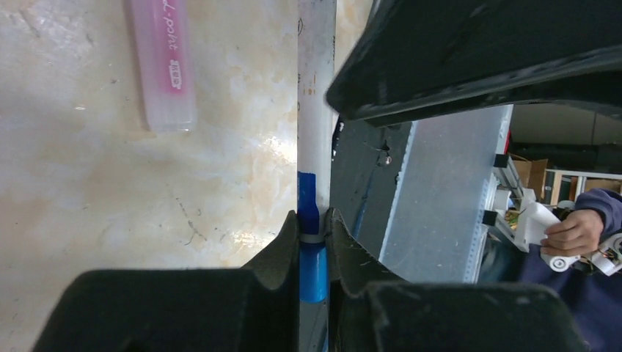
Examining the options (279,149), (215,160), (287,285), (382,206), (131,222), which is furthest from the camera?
(382,206)

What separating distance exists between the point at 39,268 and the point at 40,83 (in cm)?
7.5

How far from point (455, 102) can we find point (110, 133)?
0.155 m

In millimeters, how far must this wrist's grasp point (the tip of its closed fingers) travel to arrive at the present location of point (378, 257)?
207

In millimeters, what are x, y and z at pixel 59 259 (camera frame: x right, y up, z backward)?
(-110, -36, -134)

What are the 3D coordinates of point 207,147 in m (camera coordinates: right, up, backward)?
(-0.062, 0.016, -0.180)

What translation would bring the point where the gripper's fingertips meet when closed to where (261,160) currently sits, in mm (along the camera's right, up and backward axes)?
(-36, 30, -62)

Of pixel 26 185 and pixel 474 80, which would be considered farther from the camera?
pixel 26 185

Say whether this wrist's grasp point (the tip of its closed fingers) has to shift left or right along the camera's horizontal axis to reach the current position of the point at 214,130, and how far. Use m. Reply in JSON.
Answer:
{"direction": "left", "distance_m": 0.058}

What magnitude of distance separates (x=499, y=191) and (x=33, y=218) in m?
0.820

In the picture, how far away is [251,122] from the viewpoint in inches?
7.92

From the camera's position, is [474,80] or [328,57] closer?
[474,80]

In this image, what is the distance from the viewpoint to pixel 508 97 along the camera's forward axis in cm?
13.5

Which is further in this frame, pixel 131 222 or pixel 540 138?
pixel 540 138

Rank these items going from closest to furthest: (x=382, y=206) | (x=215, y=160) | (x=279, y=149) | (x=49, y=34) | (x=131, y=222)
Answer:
1. (x=49, y=34)
2. (x=131, y=222)
3. (x=215, y=160)
4. (x=279, y=149)
5. (x=382, y=206)

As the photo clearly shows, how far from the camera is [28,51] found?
0.392 feet

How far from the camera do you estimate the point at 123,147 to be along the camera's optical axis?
0.148 metres

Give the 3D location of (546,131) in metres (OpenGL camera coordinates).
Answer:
(2.542, 0.490, -3.456)

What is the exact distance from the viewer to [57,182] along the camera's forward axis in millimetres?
130

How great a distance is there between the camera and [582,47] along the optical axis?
7.1cm

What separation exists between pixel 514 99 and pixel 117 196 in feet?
0.606

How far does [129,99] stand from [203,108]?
0.124 ft

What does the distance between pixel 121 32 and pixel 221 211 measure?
0.105m

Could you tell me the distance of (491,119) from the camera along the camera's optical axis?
634 mm

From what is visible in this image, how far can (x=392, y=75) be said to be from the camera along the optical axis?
0.299ft

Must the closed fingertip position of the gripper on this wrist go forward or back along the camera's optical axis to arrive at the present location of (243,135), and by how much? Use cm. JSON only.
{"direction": "forward", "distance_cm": 4.8}

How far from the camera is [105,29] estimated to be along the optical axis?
0.450ft
